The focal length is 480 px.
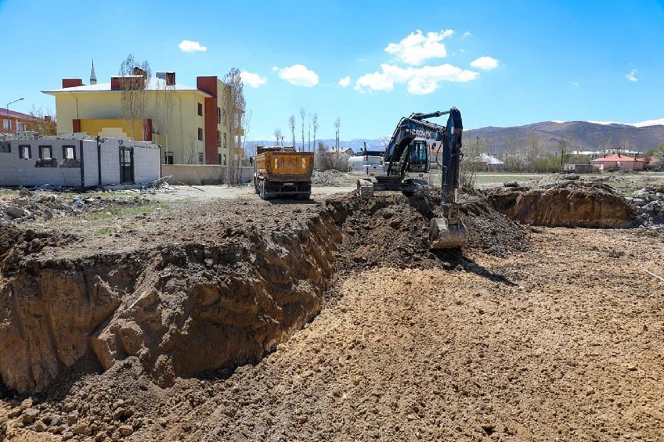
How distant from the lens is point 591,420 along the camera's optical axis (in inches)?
231

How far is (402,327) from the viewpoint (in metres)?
8.20

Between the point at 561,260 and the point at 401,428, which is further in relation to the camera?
the point at 561,260

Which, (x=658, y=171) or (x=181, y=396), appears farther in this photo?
(x=658, y=171)

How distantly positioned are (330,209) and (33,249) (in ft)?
25.6

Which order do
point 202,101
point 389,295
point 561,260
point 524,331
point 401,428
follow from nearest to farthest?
point 401,428, point 524,331, point 389,295, point 561,260, point 202,101

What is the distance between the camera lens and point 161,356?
20.5ft

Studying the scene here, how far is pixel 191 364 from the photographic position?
6512 millimetres

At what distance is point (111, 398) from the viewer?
574 cm

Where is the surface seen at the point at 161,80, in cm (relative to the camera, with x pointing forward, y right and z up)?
(4097, -1460, 1199)

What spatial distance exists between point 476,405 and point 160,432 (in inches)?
153

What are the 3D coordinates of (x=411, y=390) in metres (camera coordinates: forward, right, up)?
(6.45, 1.07, -2.28)

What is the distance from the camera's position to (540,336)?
7746 millimetres

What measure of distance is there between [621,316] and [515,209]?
36.0 feet

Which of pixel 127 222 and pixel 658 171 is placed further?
pixel 658 171

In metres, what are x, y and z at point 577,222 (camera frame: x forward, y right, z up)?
(18.67, 9.56, -0.05)

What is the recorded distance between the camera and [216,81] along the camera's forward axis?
39.6 m

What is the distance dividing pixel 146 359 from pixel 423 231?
8248 millimetres

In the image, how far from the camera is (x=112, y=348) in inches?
243

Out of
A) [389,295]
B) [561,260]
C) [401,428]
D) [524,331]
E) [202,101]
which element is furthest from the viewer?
[202,101]

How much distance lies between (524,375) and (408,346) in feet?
5.64

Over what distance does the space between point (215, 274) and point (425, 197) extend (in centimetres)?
901

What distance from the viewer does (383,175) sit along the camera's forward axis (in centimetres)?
1631
